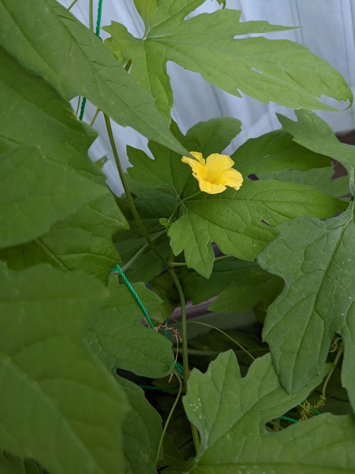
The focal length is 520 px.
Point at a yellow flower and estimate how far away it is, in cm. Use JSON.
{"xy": [213, 172], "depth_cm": 28.4}
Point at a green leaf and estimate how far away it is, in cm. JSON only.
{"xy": [241, 220], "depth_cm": 27.5}
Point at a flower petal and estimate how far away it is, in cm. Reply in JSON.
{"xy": [209, 186], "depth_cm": 27.6}
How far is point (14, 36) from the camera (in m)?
0.202
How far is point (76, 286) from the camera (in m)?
0.170
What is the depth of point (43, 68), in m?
0.202
